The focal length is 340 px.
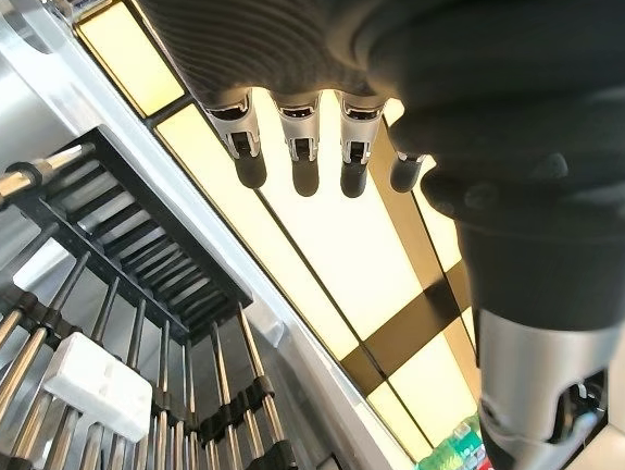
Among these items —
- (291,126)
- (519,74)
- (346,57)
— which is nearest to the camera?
(519,74)

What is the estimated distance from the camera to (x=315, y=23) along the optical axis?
2.65 inches

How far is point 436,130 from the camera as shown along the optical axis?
0.064 metres

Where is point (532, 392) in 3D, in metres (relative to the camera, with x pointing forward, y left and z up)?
(0.084, -0.057, -0.040)

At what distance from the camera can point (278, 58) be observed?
0.259ft

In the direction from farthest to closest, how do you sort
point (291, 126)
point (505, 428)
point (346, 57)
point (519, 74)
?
point (291, 126), point (505, 428), point (346, 57), point (519, 74)

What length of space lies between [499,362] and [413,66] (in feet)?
0.242

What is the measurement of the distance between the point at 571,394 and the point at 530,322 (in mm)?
27

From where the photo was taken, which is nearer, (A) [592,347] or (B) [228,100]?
(A) [592,347]

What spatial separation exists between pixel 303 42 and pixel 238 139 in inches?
3.03

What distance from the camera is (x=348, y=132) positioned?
15.6 centimetres

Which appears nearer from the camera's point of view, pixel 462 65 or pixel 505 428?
pixel 462 65

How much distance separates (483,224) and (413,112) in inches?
1.01

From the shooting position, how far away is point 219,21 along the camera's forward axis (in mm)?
74

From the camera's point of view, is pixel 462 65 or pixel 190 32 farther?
pixel 190 32

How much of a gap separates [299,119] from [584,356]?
4.72 inches

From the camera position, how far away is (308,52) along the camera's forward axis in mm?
76

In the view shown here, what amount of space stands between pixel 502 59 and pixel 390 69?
19 millimetres

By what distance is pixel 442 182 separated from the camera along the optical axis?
70 millimetres

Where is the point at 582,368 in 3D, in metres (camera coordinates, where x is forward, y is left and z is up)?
(0.075, -0.062, -0.031)

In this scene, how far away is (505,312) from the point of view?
0.076 m

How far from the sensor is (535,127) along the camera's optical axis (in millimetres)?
53

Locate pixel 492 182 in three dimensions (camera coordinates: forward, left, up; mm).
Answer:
(62, -33, 10)
